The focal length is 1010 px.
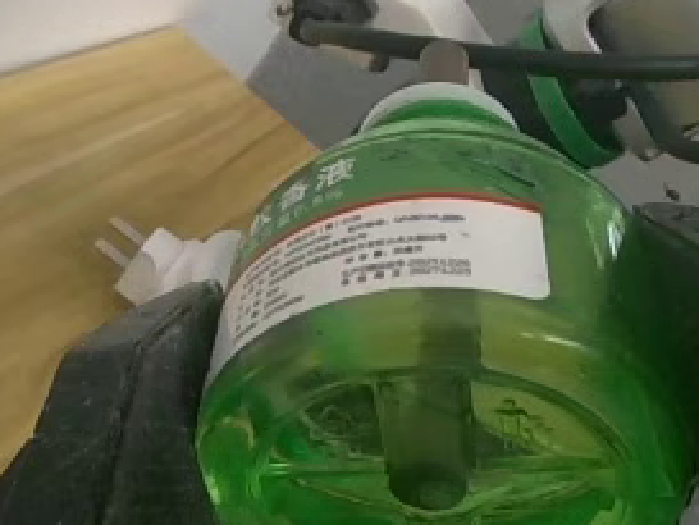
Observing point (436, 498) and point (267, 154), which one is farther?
point (267, 154)

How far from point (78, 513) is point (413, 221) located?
0.120ft

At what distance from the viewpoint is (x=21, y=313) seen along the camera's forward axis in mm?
298

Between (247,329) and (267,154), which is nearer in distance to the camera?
(247,329)

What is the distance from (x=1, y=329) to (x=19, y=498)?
0.23 meters

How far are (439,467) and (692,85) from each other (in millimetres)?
218

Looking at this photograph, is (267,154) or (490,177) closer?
(490,177)

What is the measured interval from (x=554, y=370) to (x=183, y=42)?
1.348 ft

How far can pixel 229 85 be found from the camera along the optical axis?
460 mm

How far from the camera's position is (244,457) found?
0.296ft

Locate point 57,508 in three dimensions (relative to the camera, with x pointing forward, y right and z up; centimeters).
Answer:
(6.9, -2.0, -1.7)

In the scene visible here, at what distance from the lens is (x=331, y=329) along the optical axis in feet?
0.27

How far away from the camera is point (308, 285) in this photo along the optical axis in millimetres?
86

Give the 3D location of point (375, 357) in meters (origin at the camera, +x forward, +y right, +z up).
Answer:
(0.081, 0.002, -0.007)

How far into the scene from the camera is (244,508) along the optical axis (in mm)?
94

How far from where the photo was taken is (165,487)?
80mm

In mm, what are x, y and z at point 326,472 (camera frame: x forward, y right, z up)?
(91, -2, -19)

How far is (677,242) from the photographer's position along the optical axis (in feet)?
0.29

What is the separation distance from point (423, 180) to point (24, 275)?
0.799ft

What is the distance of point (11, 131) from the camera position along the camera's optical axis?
1.154ft

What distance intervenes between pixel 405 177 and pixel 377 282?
1.3 cm
